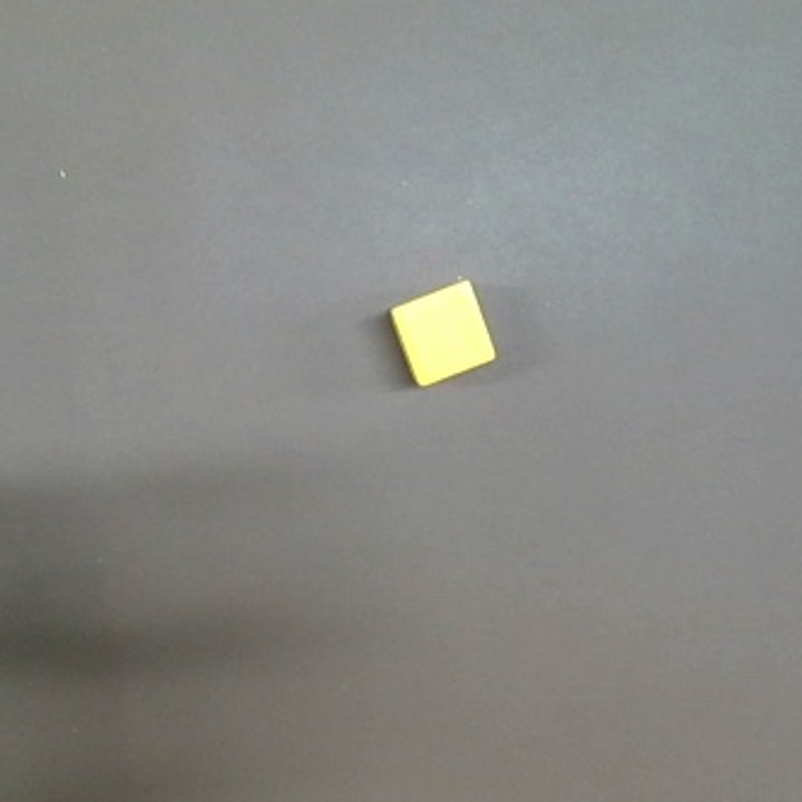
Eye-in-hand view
From the image, the width of the block is estimated at 5.5 cm.
